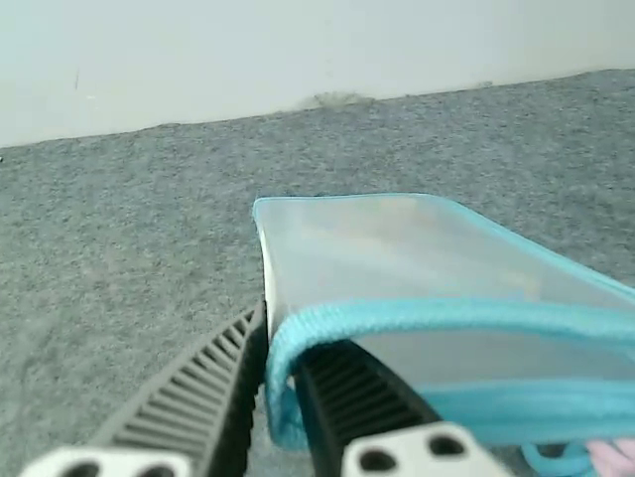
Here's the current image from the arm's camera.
The estimated distance from the surface at (598, 174) to the surface at (185, 58) is 29.9 centimeters.
The z-distance from the camera to the surface at (394, 400) is 8.5 centimeters.
The distance from the camera to the surface at (185, 58) is 34.5 centimeters.
For the surface at (260, 113) versus the surface at (197, 301), closer to the camera is the surface at (197, 301).
The surface at (261, 161) lies at roughly 32.1 centimeters from the camera.
